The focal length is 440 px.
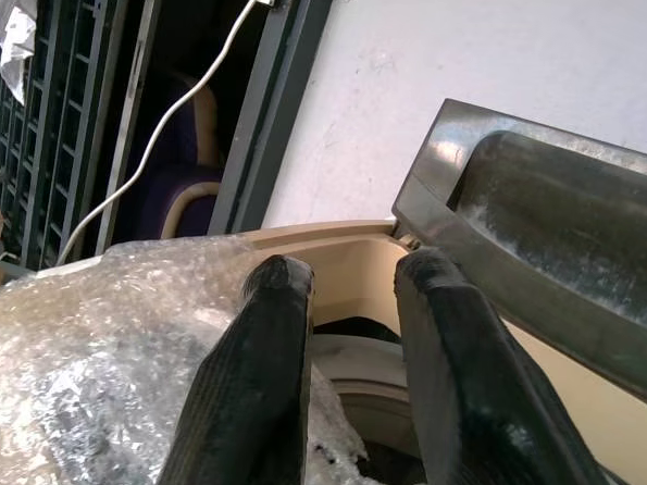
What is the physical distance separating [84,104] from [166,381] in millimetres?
1398

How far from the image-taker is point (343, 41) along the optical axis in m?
0.751

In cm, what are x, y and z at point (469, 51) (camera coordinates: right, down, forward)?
(20.5, -26.8, 62.1)

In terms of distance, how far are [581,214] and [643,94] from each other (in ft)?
0.763

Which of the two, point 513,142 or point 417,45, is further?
point 417,45

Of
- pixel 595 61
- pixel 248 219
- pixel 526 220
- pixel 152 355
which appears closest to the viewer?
pixel 152 355

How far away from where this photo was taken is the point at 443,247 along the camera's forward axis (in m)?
0.451

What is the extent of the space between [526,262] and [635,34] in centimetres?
32.1

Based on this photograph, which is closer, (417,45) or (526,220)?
(526,220)

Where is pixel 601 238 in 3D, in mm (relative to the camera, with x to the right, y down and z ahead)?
(236, -3, 375)

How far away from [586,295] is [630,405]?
0.089m

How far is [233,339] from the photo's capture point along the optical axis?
6.6 centimetres

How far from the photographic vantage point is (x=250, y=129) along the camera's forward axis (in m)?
0.797

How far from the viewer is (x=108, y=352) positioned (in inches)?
7.63

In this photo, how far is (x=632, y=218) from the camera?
0.364 metres

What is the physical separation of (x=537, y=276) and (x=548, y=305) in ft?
0.086

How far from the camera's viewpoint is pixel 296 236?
407 mm

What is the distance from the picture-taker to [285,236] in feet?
1.300

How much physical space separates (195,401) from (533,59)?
0.640m

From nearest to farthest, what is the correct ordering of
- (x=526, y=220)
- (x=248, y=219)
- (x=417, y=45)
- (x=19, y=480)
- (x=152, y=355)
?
(x=19, y=480), (x=152, y=355), (x=526, y=220), (x=417, y=45), (x=248, y=219)

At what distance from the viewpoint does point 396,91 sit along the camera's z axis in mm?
690

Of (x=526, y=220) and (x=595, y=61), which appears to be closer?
(x=526, y=220)

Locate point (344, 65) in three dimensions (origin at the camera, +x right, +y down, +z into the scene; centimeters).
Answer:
(3.5, -29.9, 75.0)
